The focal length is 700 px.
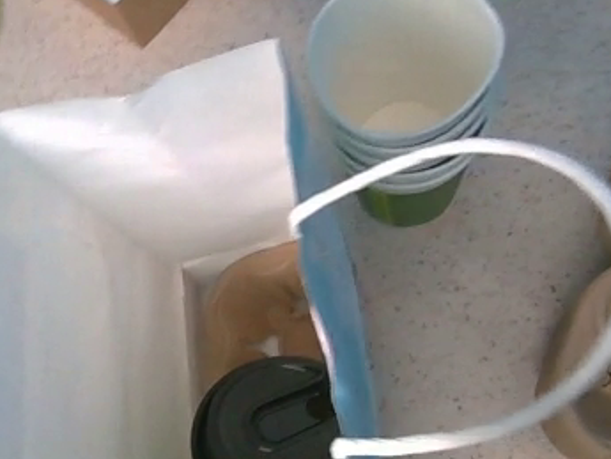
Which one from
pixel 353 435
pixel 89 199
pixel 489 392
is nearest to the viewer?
pixel 353 435

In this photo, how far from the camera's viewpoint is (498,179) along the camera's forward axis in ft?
1.585

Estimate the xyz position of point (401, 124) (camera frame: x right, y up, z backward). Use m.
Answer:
(0.055, 0.060, -0.418)

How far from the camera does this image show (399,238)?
48.0cm

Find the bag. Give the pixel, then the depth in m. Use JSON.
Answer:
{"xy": [96, 360], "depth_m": 0.318}

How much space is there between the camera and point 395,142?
0.320 meters

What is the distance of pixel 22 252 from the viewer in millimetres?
266

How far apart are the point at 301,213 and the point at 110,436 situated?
0.183 m

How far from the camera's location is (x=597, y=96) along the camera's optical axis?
492 mm

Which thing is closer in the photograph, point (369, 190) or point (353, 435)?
point (353, 435)

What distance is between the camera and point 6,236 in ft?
0.844

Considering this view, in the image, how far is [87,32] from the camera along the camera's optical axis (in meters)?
0.577

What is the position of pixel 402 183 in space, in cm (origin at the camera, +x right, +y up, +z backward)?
(5.0, 2.3, -37.1)

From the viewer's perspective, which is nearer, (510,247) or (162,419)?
(162,419)

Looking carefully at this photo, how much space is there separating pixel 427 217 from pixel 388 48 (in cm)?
12.3

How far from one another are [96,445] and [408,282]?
0.241m

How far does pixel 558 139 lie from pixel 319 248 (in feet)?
1.047

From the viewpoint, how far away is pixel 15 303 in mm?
260
